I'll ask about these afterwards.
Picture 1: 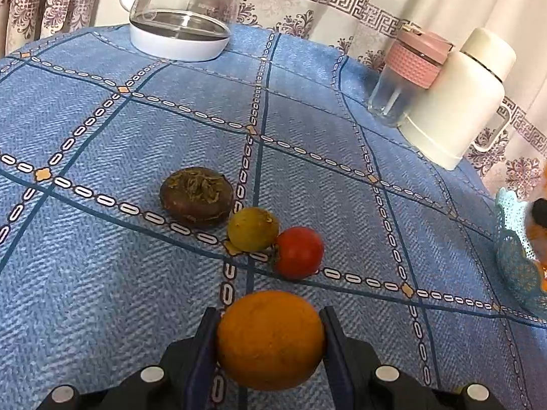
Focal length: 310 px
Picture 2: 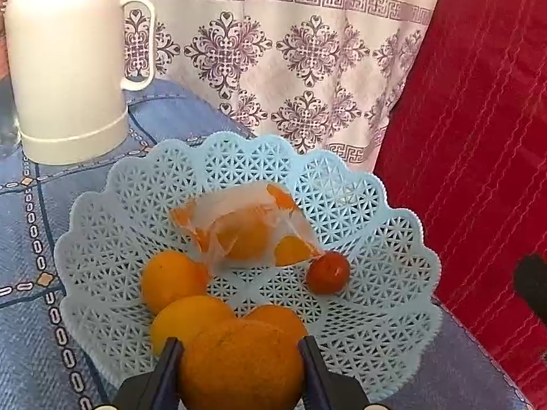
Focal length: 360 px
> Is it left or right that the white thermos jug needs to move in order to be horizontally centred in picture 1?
left
